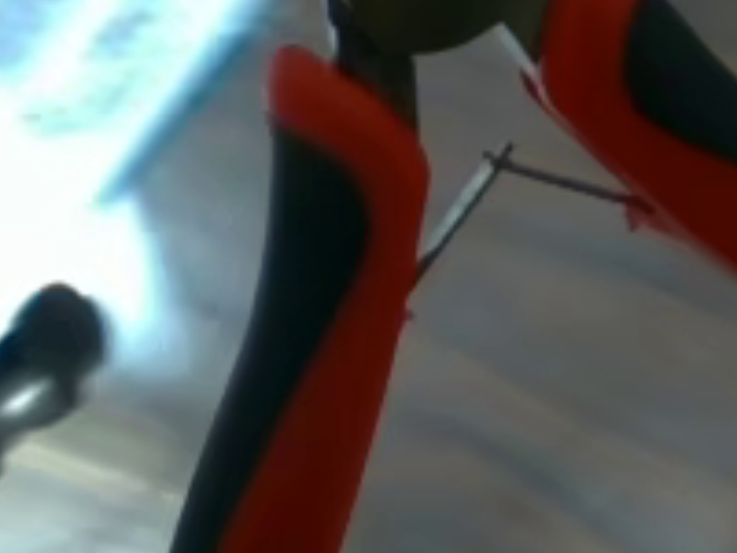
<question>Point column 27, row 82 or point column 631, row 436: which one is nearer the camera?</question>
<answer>Point column 27, row 82 is in front.</answer>
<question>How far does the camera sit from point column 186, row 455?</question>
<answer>20.7 centimeters from the camera.</answer>
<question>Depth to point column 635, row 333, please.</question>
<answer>Close to 20.1 centimeters.</answer>
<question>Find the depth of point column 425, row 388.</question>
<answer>Estimated at 20.3 centimeters.</answer>
